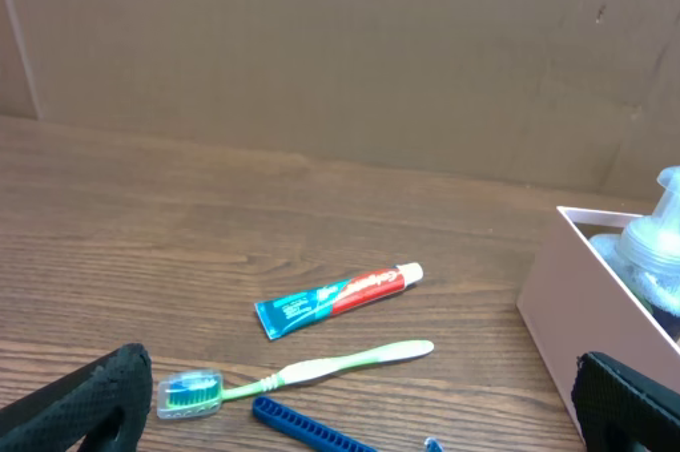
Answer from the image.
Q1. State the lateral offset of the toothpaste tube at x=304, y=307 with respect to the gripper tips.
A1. Left by 0.048 metres.

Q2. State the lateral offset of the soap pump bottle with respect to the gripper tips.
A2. Right by 0.180 metres.

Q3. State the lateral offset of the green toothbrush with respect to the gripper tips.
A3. Left by 0.101 metres.

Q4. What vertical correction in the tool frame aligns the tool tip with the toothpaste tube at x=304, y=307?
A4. Down by 0.139 metres.

